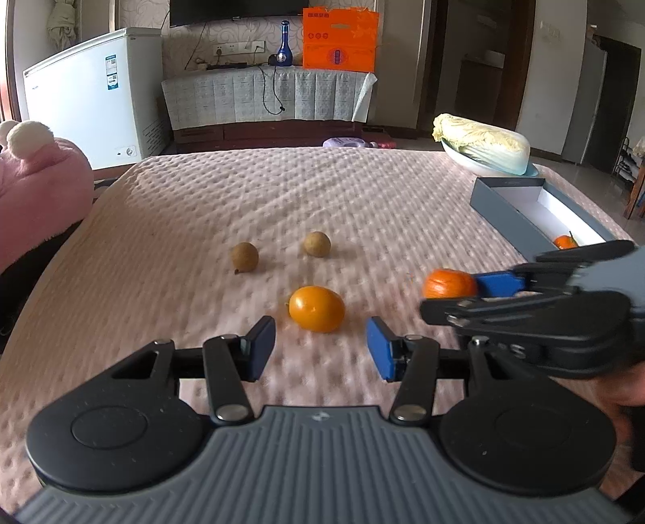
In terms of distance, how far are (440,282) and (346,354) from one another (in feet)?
0.271

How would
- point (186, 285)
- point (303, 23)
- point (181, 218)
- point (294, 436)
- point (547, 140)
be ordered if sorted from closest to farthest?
point (294, 436), point (186, 285), point (181, 218), point (303, 23), point (547, 140)

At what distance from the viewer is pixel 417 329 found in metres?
0.218

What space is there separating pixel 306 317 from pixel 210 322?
75 millimetres

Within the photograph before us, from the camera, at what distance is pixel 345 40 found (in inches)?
53.16

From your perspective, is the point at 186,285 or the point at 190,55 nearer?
the point at 186,285

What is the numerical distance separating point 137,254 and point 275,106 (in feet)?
5.047

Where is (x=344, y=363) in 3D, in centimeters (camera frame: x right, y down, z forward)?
(1.5, 7.5, 19.4)

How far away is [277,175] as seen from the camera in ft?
1.350

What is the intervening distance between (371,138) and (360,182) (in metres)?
1.614

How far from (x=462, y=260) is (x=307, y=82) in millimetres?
1550

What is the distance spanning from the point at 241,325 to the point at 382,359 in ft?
0.411

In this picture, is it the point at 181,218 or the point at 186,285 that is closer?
the point at 186,285

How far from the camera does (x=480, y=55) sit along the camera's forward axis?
2.618 meters

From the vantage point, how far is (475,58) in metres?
2.552

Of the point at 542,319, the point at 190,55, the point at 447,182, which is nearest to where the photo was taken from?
the point at 542,319

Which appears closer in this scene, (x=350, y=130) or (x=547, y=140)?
(x=350, y=130)

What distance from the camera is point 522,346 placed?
10.0 centimetres

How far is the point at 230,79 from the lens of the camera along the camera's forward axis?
142.4 cm

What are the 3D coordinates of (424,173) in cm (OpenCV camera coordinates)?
(16.3, -12.8, 45.4)

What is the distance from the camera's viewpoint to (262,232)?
0.305m

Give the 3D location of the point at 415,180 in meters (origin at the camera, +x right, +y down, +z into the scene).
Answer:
(0.140, -0.108, 0.428)

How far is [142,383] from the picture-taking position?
0.206ft
